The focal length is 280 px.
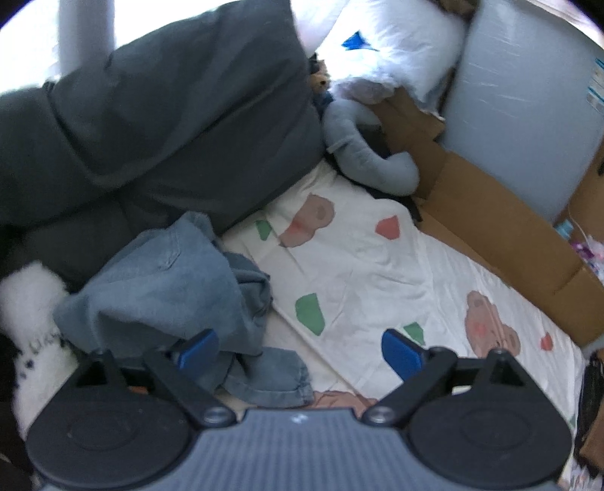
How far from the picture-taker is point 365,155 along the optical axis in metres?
0.623

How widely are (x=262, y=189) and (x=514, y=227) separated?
0.697 m

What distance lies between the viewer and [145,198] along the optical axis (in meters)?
0.389

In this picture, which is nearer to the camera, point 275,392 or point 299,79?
point 275,392

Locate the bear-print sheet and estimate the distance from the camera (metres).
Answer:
(370, 264), 0.582 metres

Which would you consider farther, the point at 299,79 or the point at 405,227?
the point at 405,227

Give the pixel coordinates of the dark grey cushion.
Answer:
(159, 113)

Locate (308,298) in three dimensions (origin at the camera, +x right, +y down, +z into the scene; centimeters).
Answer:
(0.8, 8.1, 50.6)

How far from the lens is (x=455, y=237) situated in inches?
30.20

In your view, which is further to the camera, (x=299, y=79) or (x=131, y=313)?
(x=299, y=79)

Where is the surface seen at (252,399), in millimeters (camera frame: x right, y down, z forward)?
(-74, 207, 350)

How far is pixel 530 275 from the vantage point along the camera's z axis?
0.616 metres

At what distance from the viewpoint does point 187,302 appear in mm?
283

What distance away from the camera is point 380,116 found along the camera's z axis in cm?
74.5

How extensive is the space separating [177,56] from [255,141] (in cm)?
23.2

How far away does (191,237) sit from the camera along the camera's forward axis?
0.365 meters

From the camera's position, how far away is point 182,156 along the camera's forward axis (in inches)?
15.98

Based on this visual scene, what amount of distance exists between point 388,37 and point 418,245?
0.581 m

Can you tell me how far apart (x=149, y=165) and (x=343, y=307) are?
42.1 centimetres
